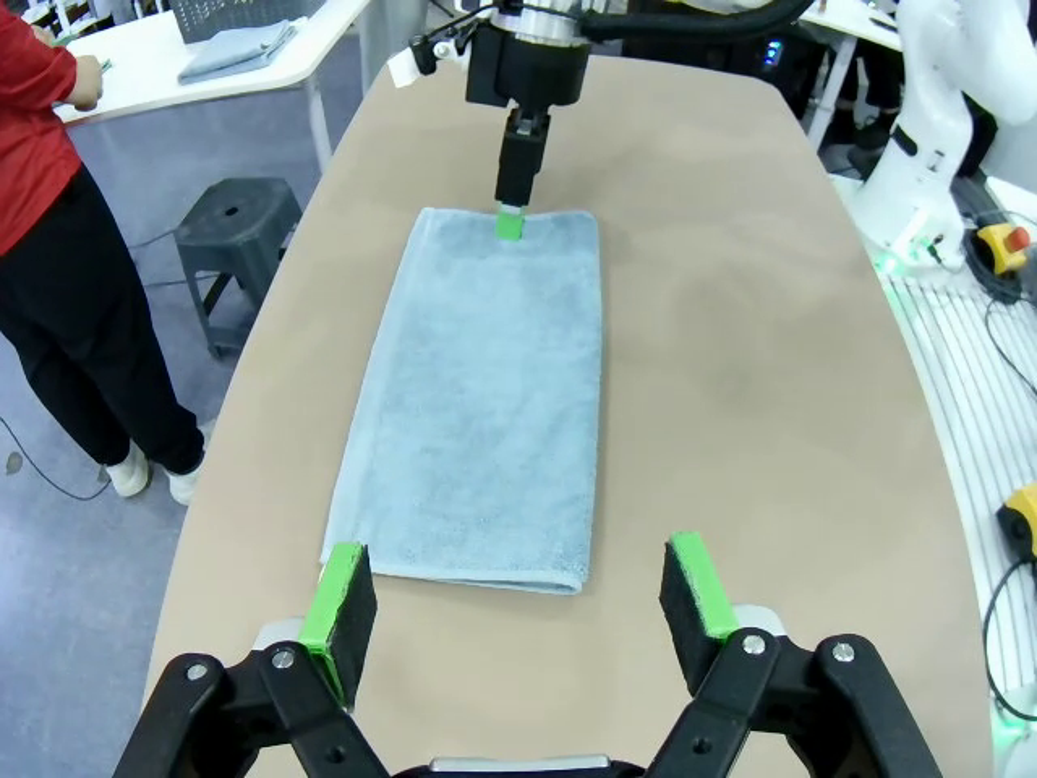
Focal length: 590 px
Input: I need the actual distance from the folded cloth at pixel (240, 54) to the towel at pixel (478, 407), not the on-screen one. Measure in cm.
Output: 76.6 cm
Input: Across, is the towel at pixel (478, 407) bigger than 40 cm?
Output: Nope
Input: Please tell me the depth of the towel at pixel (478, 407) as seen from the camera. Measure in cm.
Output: 42.5 cm
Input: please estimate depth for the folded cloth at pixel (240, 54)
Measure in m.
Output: 0.751 m
